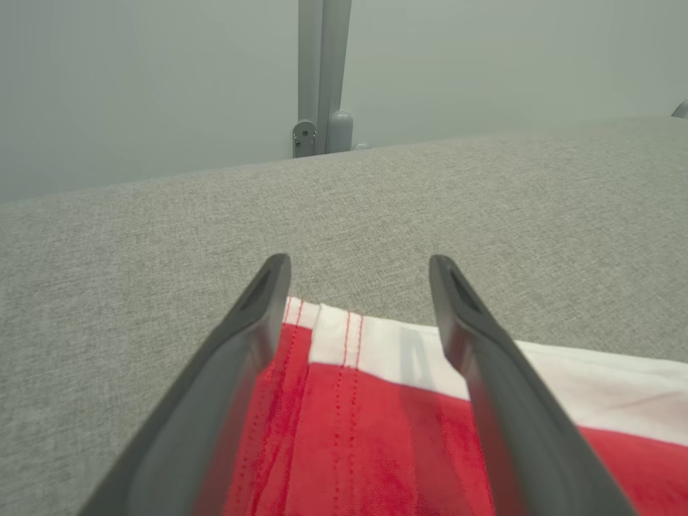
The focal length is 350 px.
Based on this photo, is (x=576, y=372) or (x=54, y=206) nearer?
(x=576, y=372)

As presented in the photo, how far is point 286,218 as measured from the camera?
0.175 m

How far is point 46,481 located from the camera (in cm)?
9.6

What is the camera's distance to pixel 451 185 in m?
0.207

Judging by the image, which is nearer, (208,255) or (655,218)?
(208,255)

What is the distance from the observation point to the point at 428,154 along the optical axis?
0.230m

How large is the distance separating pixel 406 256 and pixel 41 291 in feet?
0.494

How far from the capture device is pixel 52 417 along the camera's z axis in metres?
0.106

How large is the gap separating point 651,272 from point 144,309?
0.246m

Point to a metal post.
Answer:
[327, 79]

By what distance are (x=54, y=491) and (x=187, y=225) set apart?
0.106 meters

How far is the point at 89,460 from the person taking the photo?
0.329ft

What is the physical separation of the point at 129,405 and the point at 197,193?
0.352 ft

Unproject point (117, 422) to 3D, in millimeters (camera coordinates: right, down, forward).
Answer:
(-70, 51, 108)

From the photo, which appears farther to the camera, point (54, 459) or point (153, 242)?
point (153, 242)

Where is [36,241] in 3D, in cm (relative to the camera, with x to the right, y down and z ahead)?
(-13.3, -0.7, 14.8)

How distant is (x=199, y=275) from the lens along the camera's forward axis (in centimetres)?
14.6

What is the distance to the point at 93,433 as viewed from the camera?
0.105 metres
